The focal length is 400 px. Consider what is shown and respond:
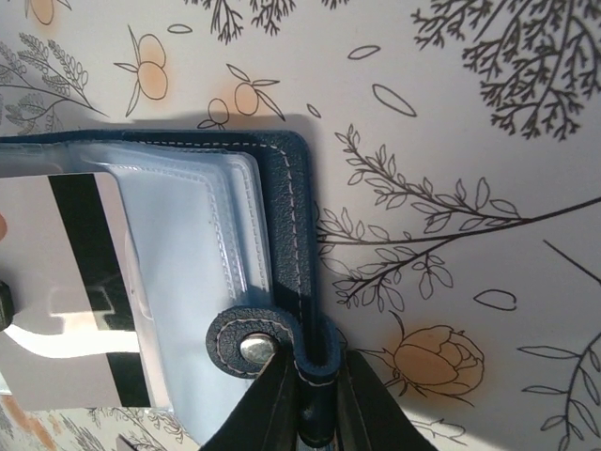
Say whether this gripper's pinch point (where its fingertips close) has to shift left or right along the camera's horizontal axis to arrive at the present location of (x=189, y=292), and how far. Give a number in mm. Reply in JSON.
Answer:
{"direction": "left", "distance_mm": 34}

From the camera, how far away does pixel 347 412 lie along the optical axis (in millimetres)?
69

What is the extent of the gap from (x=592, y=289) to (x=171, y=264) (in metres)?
0.091

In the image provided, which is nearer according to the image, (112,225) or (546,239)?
(546,239)

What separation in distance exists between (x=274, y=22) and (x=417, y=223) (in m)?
0.046

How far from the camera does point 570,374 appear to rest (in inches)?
2.61

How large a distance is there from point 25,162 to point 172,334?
0.207 ft

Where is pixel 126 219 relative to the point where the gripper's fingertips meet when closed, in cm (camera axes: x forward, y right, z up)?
(1.6, -5.3, 3.6)

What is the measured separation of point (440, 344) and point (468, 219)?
2.7 centimetres

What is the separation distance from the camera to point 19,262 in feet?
0.396

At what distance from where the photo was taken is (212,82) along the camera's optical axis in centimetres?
8.9

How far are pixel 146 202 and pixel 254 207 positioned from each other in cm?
3.5

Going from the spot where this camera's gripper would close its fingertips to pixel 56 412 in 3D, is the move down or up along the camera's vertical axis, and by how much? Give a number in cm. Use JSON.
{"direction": "down", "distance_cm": 7.8}

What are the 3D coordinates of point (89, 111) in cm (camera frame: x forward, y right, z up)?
(12.0, -6.2, 3.3)

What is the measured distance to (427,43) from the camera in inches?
2.45

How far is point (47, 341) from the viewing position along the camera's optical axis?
133 mm

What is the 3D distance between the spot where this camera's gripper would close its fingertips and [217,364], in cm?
2.6

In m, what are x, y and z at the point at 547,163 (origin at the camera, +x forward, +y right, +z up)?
(0.058, 0.037, 0.009)

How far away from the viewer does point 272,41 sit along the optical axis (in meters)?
0.078

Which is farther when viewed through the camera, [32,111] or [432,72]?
[32,111]

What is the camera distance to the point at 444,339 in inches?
3.07

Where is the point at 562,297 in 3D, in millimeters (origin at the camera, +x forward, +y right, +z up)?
(63, 42, -12)

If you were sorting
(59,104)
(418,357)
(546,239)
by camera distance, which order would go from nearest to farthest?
(546,239) → (418,357) → (59,104)

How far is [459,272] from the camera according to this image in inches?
2.82

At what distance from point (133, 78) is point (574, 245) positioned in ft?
0.339

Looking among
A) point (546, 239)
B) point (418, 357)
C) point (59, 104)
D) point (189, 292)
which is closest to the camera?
point (546, 239)

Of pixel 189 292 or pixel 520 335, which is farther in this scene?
pixel 189 292
